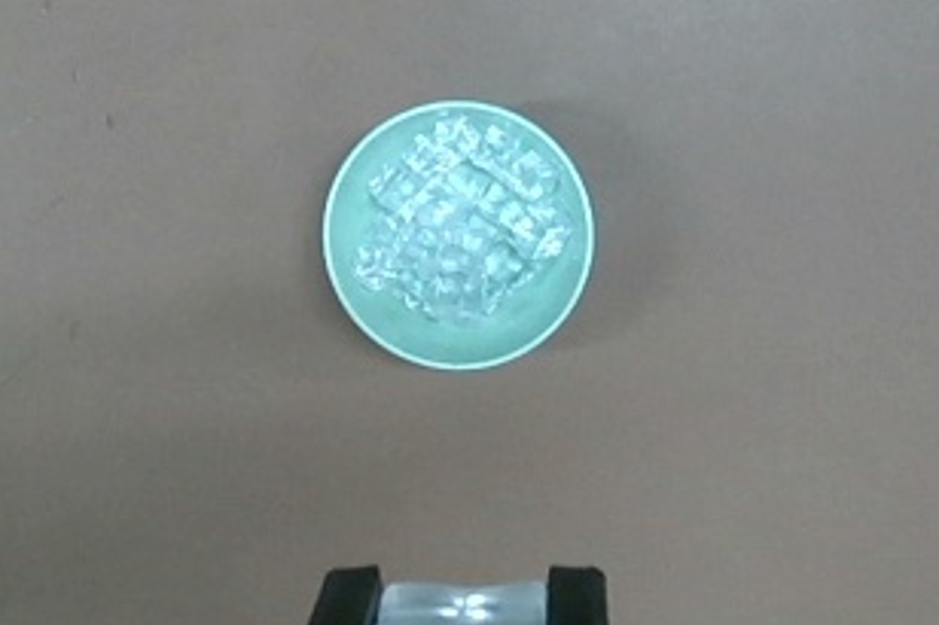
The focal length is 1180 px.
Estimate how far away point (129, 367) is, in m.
0.646
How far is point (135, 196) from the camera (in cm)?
63.8
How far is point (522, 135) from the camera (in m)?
0.592
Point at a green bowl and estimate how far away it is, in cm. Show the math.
Pixel: (538, 306)
Edges: (324, 234), (592, 234)
Apparent size = 592 - 324 = 268 px
Actual size ≈ 13.5 cm
Depth = focal length × actual size / apparent size = 1180 × 13.5 / 268 = 59.4 cm
